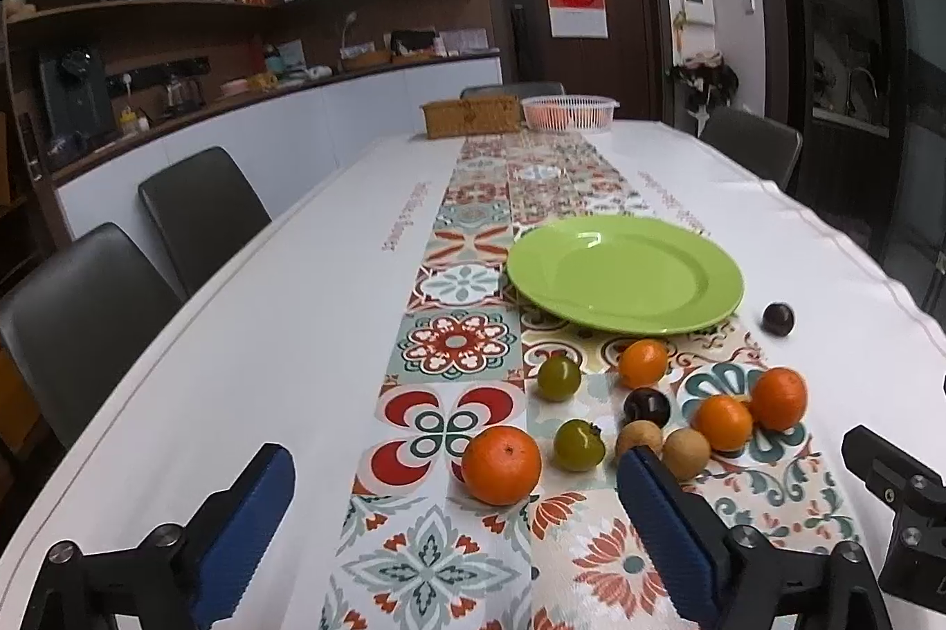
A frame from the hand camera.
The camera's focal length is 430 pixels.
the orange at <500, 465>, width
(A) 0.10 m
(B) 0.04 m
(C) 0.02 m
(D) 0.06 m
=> B
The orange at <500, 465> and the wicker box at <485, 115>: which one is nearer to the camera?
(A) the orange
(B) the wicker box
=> A
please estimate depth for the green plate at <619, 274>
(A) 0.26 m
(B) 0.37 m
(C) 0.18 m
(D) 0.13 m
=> B
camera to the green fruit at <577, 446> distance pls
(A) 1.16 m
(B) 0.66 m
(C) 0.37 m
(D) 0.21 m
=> D
